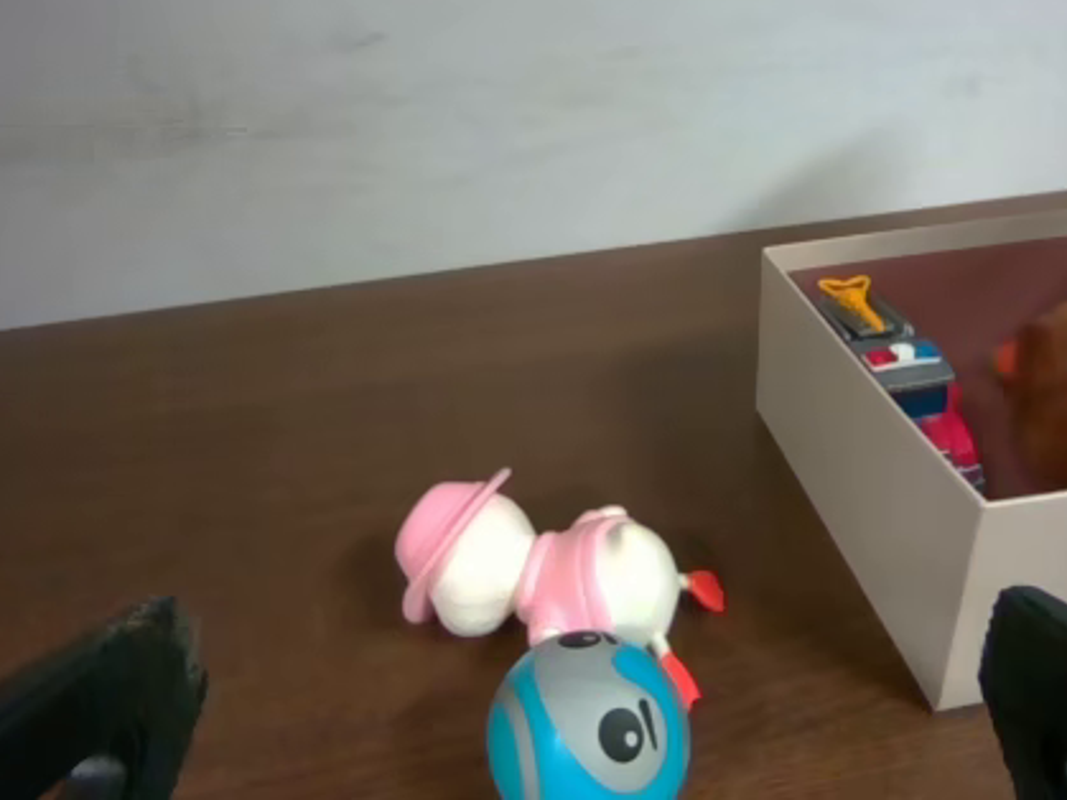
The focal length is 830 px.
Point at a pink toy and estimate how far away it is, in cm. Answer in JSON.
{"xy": [586, 579], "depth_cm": 28.4}
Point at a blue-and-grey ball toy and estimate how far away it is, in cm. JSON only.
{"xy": [586, 714], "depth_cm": 22.0}
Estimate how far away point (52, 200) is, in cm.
55.5
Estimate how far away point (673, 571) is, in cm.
29.7
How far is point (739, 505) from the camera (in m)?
0.38
